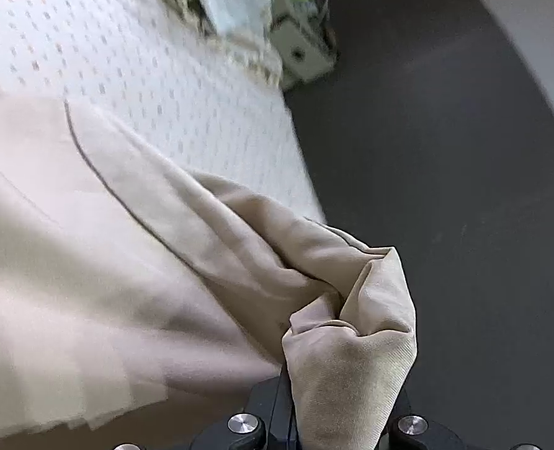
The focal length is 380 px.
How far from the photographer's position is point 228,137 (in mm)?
527

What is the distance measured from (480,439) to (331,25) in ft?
6.008

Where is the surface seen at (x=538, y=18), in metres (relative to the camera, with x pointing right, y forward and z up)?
(1.022, 1.114, 0.878)

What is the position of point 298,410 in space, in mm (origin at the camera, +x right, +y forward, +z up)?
(4, 85, -45)

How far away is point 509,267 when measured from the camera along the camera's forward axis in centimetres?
111.3

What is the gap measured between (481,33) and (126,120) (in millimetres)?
1454

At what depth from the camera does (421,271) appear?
127.1 centimetres

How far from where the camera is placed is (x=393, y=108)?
54.32 inches

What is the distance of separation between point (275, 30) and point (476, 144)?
0.844 m

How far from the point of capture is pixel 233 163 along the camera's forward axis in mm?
514

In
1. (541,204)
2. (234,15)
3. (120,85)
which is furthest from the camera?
(541,204)

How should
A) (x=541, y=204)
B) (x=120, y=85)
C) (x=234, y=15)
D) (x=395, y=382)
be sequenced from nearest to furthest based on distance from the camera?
1. (x=395, y=382)
2. (x=120, y=85)
3. (x=234, y=15)
4. (x=541, y=204)

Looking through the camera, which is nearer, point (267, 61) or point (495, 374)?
point (267, 61)

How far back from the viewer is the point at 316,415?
3.18 inches

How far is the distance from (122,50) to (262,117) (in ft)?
0.974

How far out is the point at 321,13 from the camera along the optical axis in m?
1.382

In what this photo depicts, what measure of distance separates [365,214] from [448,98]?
555 millimetres

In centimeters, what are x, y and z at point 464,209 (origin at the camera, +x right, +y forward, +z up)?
(65.0, 121.4, 6.0)

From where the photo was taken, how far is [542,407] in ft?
3.215

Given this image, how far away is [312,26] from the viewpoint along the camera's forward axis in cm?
136.7

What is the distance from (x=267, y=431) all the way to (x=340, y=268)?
5.8 cm

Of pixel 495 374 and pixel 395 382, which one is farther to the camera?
pixel 495 374

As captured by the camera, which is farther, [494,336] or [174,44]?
[494,336]
